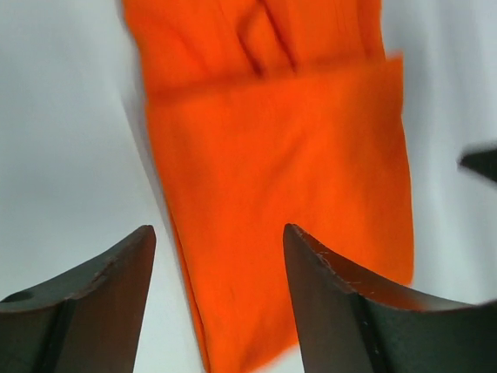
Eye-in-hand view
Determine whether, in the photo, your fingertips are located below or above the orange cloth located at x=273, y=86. Below
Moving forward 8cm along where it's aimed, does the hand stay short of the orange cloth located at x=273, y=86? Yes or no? Yes
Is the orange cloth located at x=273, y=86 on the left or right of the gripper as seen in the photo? Right
